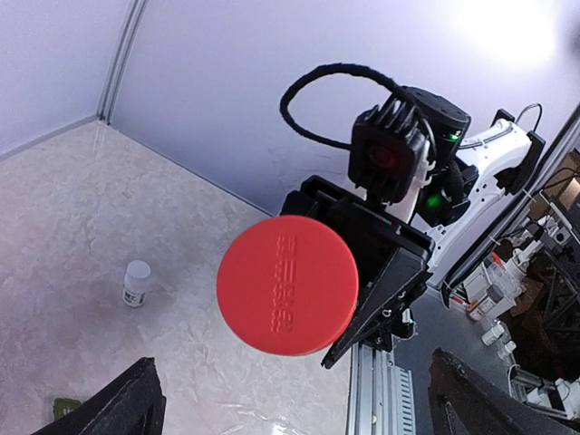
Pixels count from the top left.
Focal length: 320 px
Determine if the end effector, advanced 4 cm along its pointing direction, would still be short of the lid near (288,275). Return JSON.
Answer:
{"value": false}
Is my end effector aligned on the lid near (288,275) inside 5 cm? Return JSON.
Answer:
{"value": true}
